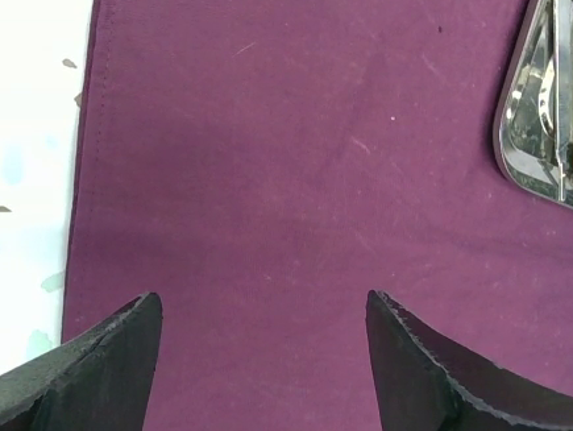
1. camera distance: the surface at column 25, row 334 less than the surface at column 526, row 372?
yep
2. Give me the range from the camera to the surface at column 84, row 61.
roughly 19.4 cm
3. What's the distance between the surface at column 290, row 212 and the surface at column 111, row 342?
roughly 14.0 cm
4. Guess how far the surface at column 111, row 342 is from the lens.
roughly 10.6 cm
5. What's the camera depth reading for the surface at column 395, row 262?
roughly 26.6 cm
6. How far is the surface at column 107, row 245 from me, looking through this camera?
roughly 20.8 cm
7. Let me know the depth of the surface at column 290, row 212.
roughly 23.8 cm
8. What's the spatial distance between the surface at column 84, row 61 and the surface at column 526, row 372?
roughly 30.7 cm
